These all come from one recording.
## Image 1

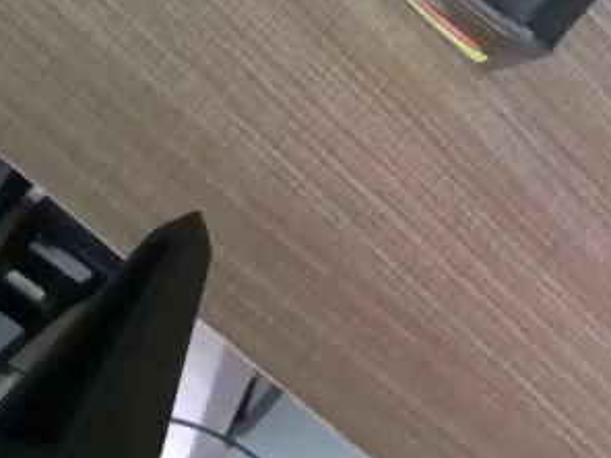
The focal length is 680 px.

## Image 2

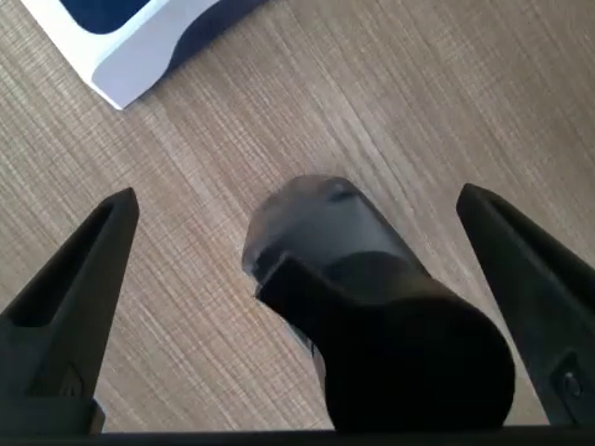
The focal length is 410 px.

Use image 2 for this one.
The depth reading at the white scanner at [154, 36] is 13.4 centimeters.
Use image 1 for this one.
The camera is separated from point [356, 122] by 24.1 centimeters.
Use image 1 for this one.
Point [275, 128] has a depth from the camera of 24.6 centimeters.
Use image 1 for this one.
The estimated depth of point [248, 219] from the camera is 25.2 centimeters.
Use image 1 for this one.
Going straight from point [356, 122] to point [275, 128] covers 2.9 centimeters.
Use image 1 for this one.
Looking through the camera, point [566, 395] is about 24.7 centimeters away.
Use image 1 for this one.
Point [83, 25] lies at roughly 25.0 centimeters from the camera.
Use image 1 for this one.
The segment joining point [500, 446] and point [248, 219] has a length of 13.2 centimeters.
